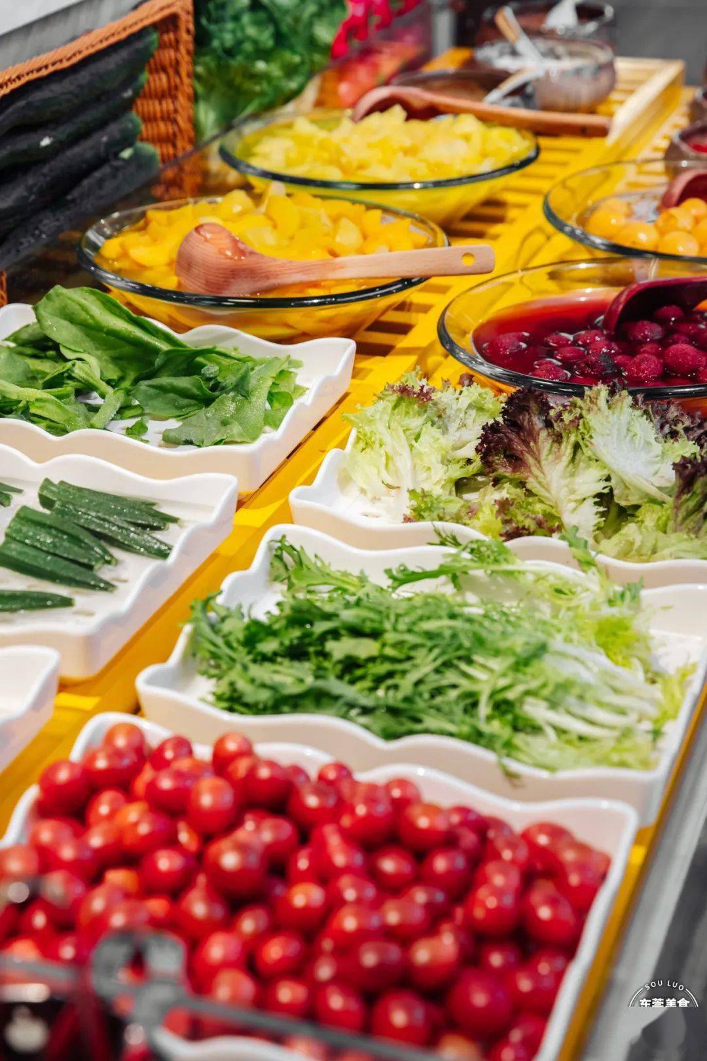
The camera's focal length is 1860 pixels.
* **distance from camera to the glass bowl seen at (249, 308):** 133 centimeters
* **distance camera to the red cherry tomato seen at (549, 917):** 89 centimeters
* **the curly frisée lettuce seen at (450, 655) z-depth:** 99 centimeters
